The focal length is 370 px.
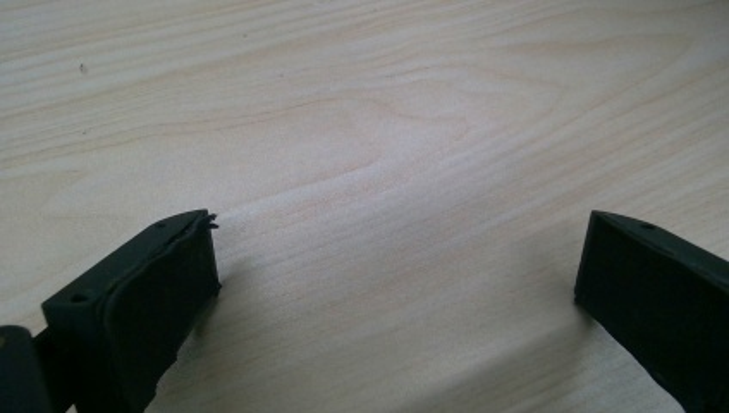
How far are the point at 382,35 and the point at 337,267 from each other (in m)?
0.09

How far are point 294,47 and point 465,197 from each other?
82 mm

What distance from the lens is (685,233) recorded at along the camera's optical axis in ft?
0.34

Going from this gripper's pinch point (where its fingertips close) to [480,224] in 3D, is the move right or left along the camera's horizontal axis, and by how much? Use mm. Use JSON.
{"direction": "right", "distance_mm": 23}

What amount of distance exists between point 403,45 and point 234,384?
4.71 inches

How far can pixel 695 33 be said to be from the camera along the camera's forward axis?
138mm

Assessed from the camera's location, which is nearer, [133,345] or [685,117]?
[133,345]

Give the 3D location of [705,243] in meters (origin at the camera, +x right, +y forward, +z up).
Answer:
(0.094, 0.102, -0.010)

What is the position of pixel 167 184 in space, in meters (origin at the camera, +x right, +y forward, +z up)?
(-0.059, 0.110, 0.007)

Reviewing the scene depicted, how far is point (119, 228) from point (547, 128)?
132mm

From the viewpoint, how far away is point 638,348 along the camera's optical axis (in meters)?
0.07

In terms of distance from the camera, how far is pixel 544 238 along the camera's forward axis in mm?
103

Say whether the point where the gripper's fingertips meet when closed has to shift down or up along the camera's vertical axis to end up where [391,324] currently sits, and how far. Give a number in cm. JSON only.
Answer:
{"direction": "down", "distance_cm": 2.2}

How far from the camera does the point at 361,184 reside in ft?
0.36

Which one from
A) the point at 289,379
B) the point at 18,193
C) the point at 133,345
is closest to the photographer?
the point at 133,345

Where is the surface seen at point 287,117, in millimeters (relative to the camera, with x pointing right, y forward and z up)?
(-25, 121, 29)

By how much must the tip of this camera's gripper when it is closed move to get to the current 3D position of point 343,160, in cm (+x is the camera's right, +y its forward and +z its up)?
(-1.6, 0.1, 2.1)

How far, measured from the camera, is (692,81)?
0.419ft

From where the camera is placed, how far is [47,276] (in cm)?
9.9

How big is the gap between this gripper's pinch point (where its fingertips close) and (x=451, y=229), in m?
0.02

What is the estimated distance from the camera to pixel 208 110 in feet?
0.40

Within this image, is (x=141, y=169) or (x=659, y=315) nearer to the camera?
(x=659, y=315)

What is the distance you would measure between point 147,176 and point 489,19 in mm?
132

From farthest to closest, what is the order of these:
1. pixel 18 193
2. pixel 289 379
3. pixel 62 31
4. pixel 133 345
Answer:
pixel 62 31 → pixel 18 193 → pixel 289 379 → pixel 133 345

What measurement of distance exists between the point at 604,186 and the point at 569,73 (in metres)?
0.04

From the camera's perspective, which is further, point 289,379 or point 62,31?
point 62,31

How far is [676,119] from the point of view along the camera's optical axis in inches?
4.75
